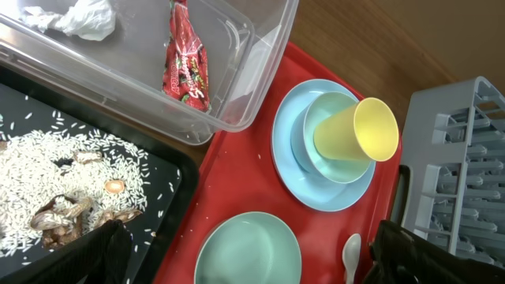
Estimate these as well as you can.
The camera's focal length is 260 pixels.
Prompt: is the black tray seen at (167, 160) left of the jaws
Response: yes

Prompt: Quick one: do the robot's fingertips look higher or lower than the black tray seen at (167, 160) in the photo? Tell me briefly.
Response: In the photo, the robot's fingertips appear lower than the black tray seen at (167, 160).

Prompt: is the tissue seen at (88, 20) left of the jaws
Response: yes

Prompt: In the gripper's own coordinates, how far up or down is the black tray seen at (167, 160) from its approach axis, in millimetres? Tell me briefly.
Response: Go 71 millimeters down.

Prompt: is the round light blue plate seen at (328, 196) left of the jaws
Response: no

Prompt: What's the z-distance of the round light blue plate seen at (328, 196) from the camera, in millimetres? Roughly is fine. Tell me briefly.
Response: Roughly 367 millimeters.

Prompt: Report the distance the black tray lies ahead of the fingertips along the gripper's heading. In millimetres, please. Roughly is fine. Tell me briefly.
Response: Estimated 176 millimeters.

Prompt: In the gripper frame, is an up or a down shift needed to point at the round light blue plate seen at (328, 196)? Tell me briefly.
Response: It's down in the gripper's frame.

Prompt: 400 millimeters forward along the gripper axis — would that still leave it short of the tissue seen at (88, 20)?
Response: no

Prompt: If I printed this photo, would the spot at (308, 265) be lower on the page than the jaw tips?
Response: Yes.

